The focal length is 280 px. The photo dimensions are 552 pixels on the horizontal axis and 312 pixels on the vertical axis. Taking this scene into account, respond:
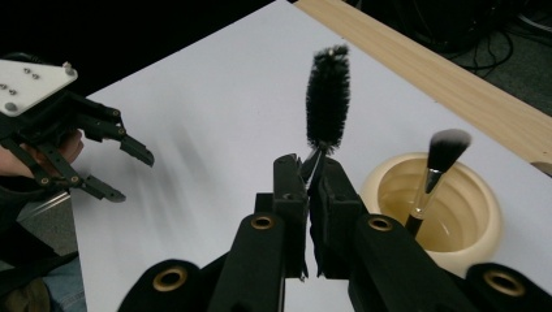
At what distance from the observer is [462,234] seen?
24.9cm

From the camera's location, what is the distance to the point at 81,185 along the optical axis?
0.896ft

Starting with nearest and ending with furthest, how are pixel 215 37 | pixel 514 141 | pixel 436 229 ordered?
pixel 436 229
pixel 514 141
pixel 215 37

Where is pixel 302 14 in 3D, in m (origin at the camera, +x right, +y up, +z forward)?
(0.054, 0.275, 0.544)

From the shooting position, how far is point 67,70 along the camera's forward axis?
25.2 cm

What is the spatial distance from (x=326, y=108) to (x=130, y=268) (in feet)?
1.121

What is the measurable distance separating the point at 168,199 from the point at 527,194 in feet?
1.355

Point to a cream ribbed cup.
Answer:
[457,225]

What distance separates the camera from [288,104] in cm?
42.4

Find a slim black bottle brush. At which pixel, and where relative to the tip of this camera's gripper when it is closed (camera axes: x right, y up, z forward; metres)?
(326, 95), offset (0.006, 0.027, -0.027)

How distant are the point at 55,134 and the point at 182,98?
0.223 meters

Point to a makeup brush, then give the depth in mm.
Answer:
(438, 161), 215 mm

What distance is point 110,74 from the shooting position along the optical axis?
0.667 m

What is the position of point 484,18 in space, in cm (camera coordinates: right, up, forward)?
(92.3, 60.8, 123.1)

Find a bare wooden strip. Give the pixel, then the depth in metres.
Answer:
[418, 66], 0.445 metres

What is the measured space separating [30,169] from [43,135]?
0.034 m

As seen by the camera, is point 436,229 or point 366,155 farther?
point 366,155

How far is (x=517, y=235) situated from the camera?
10.72 inches

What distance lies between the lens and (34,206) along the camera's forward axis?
125.4cm

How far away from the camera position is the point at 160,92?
498 mm
